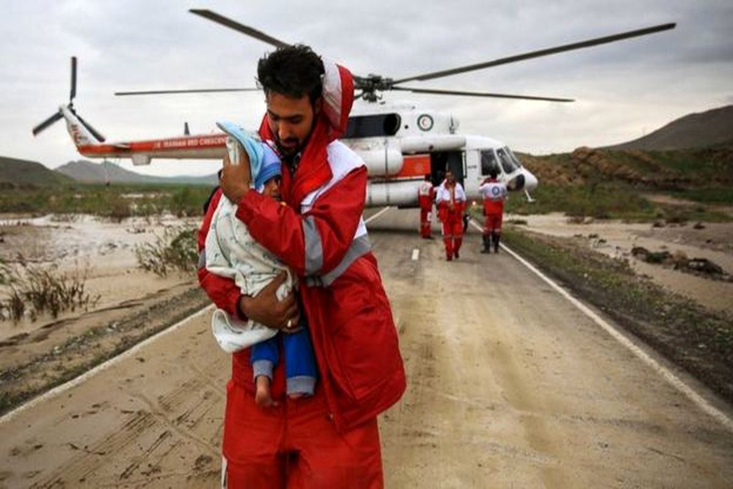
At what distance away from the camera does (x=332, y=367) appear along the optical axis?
2.08 metres

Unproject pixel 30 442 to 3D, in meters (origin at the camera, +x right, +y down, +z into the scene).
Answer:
(-2.37, 1.40, 4.44)

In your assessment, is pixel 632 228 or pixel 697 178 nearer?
pixel 632 228

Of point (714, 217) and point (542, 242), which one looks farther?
point (714, 217)

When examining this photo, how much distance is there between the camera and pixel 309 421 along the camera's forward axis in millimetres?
2117

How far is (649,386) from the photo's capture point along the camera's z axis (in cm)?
585

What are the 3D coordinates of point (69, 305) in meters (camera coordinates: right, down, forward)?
(-4.63, 0.96, 9.77)

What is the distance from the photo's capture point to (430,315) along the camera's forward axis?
27.8 feet

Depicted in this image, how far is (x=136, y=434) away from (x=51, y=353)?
2.92 meters

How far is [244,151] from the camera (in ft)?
6.69

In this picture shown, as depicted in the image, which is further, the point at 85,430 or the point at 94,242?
the point at 94,242

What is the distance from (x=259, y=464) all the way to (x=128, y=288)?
10.8m

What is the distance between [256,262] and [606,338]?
6.44 m

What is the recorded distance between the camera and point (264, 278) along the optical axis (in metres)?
2.06

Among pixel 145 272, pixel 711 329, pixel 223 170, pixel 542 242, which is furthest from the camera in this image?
pixel 542 242

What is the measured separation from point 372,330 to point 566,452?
2.93 m

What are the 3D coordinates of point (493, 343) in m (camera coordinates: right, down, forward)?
(1.44, 1.13, 7.12)

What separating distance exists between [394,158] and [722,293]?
10.0 metres

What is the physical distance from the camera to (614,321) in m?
8.44

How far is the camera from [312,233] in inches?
76.9

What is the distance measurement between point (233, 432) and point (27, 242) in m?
20.7

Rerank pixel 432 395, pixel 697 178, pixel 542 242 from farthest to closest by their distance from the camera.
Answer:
pixel 697 178
pixel 542 242
pixel 432 395

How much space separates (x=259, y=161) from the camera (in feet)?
6.65
